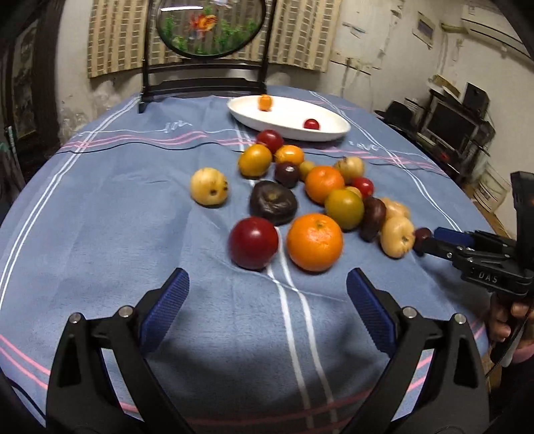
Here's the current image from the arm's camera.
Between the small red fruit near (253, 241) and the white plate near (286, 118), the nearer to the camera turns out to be the small red fruit.
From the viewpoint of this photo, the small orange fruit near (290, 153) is 25.2 centimeters away.
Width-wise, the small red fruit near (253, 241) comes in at 3.4 centimeters.
